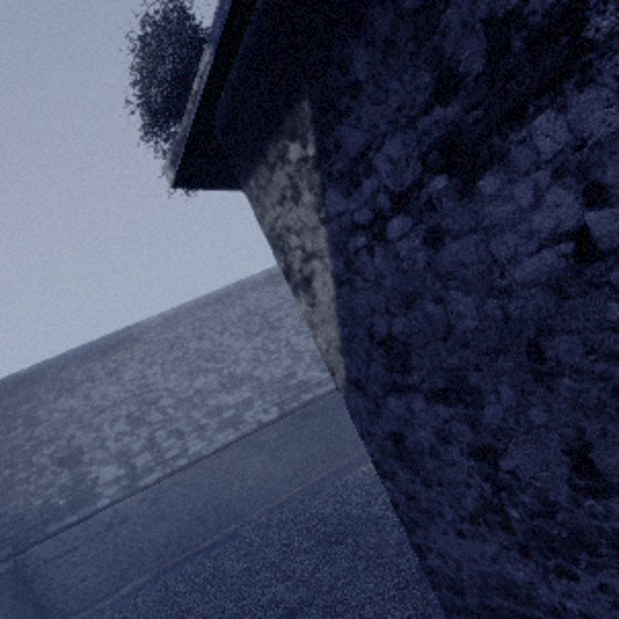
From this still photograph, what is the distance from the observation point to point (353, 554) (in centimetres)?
1384

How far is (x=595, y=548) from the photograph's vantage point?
373cm

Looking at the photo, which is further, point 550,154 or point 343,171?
point 343,171

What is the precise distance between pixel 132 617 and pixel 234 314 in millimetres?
16115

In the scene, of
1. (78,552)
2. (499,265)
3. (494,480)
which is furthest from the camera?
(78,552)

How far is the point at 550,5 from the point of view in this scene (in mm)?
2730

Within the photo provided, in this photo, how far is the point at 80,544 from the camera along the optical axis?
895 inches

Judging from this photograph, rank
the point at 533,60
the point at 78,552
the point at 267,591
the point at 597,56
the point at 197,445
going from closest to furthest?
1. the point at 597,56
2. the point at 533,60
3. the point at 267,591
4. the point at 78,552
5. the point at 197,445

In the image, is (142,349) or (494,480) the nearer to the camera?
(494,480)

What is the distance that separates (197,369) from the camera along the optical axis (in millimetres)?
28166

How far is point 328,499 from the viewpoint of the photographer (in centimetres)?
1981

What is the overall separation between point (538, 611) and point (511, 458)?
145 centimetres

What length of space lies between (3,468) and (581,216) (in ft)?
85.9

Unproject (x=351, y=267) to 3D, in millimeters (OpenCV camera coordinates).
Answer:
(345, -300, 5174)

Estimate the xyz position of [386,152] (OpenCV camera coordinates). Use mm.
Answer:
(488, -934, 4154)

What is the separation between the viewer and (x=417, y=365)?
4.84 metres

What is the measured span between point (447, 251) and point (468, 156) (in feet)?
2.11

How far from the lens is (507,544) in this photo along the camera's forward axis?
183 inches

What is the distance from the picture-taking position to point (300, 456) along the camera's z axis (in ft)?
84.3

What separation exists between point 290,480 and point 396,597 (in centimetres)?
1486

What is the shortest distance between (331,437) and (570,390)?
23.3 metres

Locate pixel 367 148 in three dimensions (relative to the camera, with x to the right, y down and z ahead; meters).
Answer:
(0.39, -0.99, 4.32)

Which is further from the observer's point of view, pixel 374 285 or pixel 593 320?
pixel 374 285
